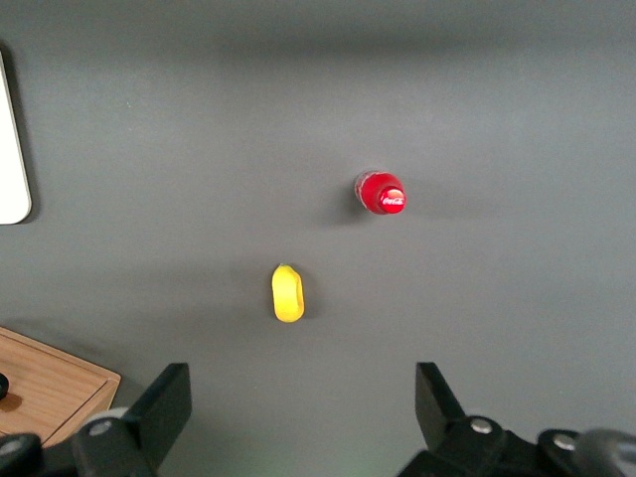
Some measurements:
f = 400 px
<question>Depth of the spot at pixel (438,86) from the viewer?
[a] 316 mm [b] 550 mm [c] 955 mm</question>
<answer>b</answer>
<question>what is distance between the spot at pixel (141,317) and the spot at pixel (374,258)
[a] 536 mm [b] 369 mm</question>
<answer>b</answer>
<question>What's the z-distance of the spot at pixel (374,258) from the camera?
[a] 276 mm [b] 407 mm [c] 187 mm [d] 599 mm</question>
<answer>d</answer>
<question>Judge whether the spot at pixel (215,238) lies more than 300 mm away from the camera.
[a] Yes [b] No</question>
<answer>a</answer>
